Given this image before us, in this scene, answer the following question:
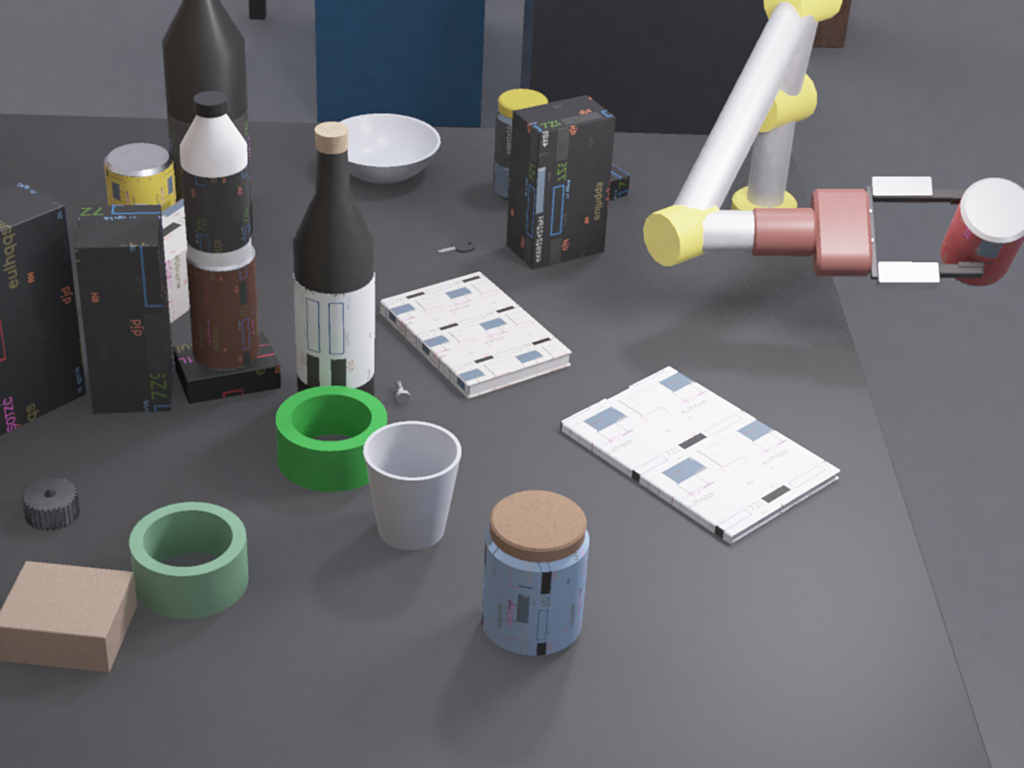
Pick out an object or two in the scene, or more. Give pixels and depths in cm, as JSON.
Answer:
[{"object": "cup", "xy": [412, 500], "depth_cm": 153.3}, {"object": "book", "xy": [475, 334], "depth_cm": 184.1}]

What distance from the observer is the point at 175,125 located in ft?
6.29

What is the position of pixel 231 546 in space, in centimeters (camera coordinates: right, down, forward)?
(-23.8, 13.8, 149.7)

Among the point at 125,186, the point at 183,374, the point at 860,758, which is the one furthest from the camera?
the point at 125,186

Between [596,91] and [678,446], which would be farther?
[596,91]

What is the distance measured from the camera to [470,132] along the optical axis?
2.26 meters

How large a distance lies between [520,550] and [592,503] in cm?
24.7

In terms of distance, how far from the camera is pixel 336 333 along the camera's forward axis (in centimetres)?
166.7

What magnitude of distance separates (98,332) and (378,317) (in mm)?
332

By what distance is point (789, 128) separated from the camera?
2003mm

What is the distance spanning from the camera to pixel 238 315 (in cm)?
170.9

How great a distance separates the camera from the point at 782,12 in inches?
74.59

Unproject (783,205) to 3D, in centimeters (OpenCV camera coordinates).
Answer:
(31.7, -20.9, 206.3)

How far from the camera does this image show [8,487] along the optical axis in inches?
63.98

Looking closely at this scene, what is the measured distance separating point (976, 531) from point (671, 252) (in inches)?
46.17

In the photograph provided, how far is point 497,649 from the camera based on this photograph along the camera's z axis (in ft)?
4.84

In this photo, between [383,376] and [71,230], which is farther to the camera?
[71,230]

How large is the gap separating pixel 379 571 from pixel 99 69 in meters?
2.74
